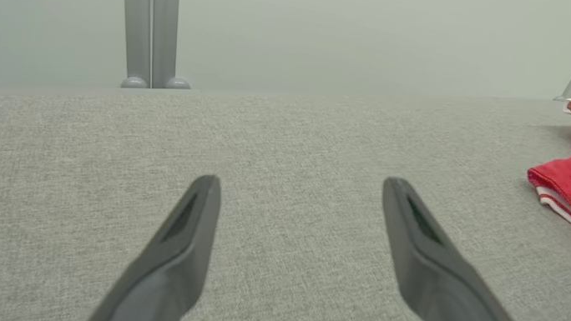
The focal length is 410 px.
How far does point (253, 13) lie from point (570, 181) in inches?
19.60

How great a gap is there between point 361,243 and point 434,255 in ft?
0.484

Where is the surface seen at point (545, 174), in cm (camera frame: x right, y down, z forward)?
(19.3, 1.0, 29.6)

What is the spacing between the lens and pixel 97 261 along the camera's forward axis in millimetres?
182

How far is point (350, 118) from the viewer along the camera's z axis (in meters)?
0.364

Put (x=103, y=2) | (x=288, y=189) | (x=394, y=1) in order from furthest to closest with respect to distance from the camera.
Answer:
(x=394, y=1) → (x=103, y=2) → (x=288, y=189)

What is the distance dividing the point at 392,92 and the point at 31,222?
736 millimetres

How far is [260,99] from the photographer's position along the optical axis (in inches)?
14.52

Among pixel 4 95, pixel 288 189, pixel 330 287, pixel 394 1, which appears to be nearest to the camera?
pixel 330 287

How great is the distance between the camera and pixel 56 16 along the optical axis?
0.554 meters

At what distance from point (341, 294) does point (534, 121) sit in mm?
377

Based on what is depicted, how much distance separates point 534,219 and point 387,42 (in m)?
0.543

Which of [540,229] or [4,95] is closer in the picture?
[540,229]

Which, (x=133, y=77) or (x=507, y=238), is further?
(x=133, y=77)

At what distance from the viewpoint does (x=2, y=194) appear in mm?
204

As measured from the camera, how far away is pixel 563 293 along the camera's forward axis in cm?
22.2

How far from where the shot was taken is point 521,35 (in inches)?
33.55

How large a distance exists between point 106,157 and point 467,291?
0.745ft

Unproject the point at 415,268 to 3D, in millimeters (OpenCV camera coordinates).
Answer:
(25, 21, 79)

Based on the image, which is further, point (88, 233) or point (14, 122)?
point (14, 122)

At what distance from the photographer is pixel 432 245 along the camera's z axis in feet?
0.262

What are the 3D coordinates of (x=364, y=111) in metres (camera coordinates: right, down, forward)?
(0.075, -0.047, 0.386)

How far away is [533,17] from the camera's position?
83.5 cm
